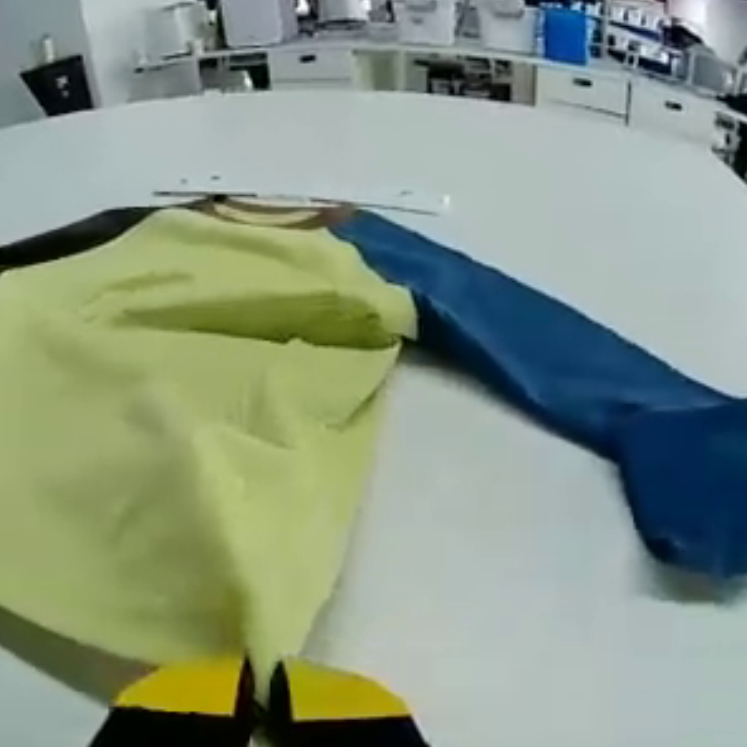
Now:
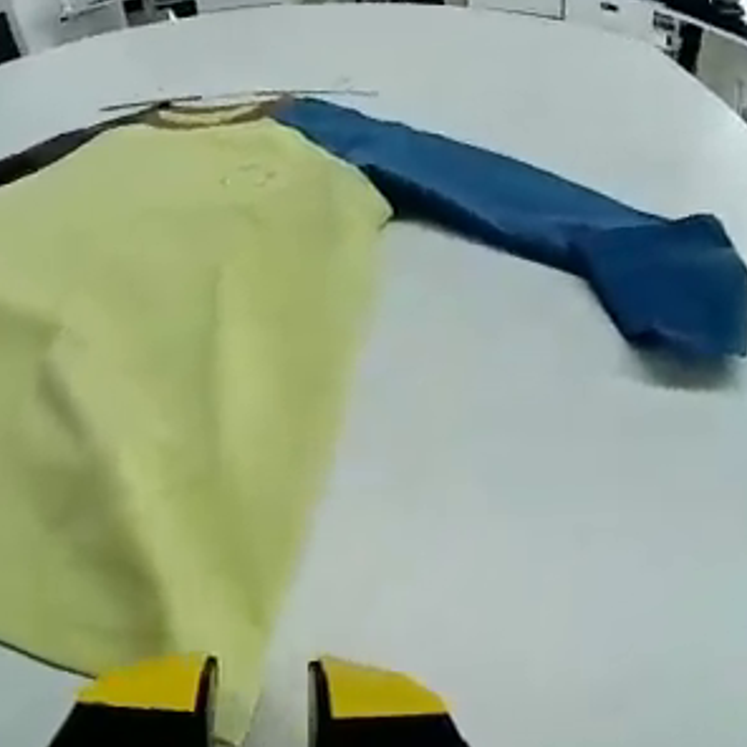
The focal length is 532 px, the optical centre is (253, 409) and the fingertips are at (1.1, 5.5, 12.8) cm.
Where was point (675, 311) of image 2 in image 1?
[702, 515]
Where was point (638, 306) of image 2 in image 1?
[664, 507]
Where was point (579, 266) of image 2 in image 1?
[611, 449]
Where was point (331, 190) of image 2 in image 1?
[377, 320]
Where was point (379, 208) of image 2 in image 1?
[420, 349]
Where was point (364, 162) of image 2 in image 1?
[416, 294]
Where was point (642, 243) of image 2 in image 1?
[684, 429]
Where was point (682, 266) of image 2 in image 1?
[721, 459]
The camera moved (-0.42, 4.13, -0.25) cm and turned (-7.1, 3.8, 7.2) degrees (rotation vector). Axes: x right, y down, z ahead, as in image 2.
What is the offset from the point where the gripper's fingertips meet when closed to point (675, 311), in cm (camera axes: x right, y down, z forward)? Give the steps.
In image 1: (702, 515)
Lens distortion: too large to triangulate
Estimated depth ≈ 17.8 cm
Right of the camera ≈ 18.7 cm
Down from the camera ≈ -4.4 cm
From the fingertips = (right, down, depth) - fingertips = (18.7, -4.4, 17.8) - (1.1, 5.5, 12.8) = (17.6, -9.9, 5.0) cm
Between the fingers? no
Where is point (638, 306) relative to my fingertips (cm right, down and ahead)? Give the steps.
In image 1: (664, 507)
Lens distortion: too large to triangulate
Estimated depth ≈ 18.6 cm
Right of the camera ≈ 17.0 cm
Down from the camera ≈ -4.5 cm
From the fingertips = (right, down, depth) - fingertips = (17.0, -4.5, 18.6) - (1.1, 5.5, 12.8) = (15.9, -10.0, 5.8) cm
Between the fingers? no
